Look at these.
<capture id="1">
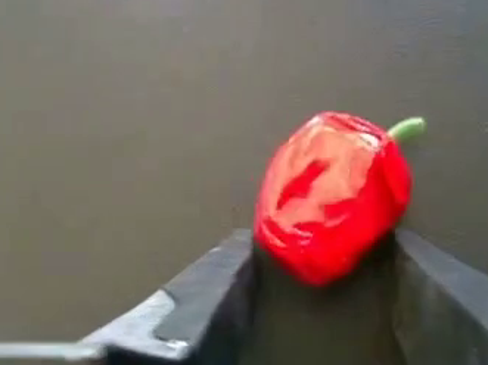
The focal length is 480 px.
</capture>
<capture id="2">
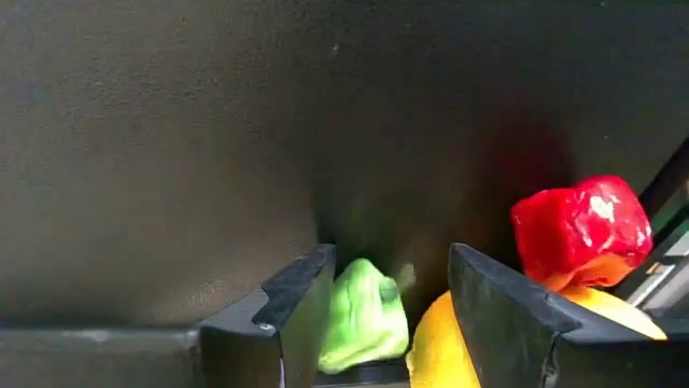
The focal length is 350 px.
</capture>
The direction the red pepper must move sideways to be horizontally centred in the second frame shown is left.
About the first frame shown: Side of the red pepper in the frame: right.
